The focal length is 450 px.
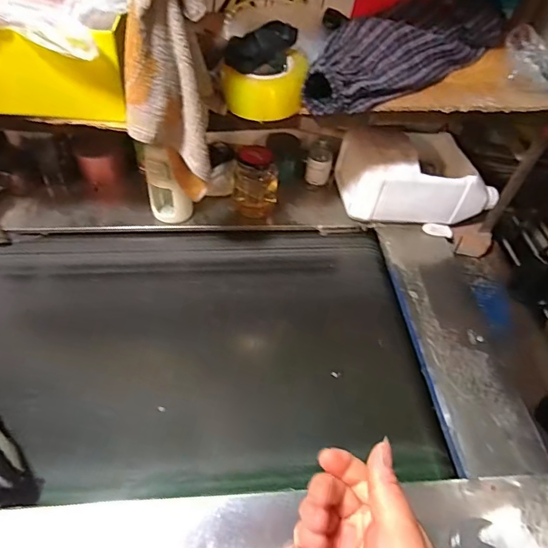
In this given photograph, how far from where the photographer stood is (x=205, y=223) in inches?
34.68

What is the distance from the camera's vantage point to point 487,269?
0.936 m

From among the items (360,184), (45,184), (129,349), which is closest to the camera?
(129,349)

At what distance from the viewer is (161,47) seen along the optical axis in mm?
495

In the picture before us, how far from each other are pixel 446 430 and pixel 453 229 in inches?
17.28

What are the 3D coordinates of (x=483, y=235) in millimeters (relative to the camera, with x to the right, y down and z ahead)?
(428, -77, 925)

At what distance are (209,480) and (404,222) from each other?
595 mm

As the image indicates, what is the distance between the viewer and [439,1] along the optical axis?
72.5cm

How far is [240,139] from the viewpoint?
38.39 inches

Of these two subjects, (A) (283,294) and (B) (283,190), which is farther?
(B) (283,190)

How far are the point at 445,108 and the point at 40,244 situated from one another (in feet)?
2.382

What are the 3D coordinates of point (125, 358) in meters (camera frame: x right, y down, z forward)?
(-0.243, 0.140, 0.735)

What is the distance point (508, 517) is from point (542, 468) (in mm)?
86

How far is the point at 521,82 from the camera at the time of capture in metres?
0.707

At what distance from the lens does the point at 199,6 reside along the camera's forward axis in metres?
0.487

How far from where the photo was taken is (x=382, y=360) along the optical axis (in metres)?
0.707

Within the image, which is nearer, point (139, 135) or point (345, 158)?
point (139, 135)

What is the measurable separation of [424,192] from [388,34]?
28.3cm

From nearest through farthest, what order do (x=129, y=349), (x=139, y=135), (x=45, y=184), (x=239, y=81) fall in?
1. (x=139, y=135)
2. (x=239, y=81)
3. (x=129, y=349)
4. (x=45, y=184)

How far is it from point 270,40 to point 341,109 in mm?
139

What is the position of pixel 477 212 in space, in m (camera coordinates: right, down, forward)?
(0.401, -0.120, 0.894)

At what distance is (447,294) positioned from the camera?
81.3cm
